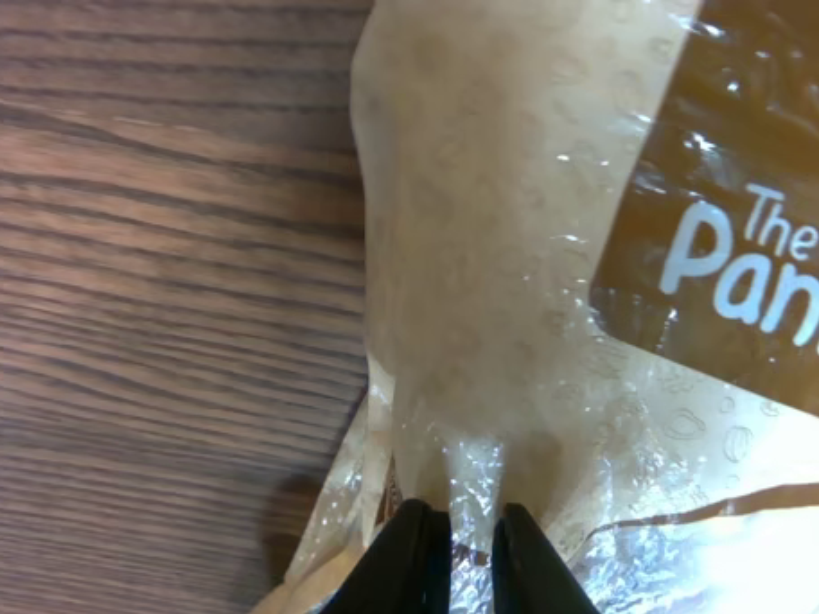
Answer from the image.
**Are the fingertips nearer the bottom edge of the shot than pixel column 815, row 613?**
No.

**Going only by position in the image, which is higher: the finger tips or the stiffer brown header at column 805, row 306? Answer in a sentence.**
The stiffer brown header at column 805, row 306 is higher in the image.

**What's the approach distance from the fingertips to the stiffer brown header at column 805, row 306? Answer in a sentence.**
Along where the gripper points, the separation between its tips and the stiffer brown header at column 805, row 306 is 7 mm.

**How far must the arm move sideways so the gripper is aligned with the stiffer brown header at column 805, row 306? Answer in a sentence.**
The sideways correction needed to align the end effector with the stiffer brown header at column 805, row 306 is 51 mm right.

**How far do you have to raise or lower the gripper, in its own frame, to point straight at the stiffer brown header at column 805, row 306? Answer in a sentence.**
The up/down offset of the stiffer brown header at column 805, row 306 from the tool axis, in the end effector's frame, is 37 mm up.

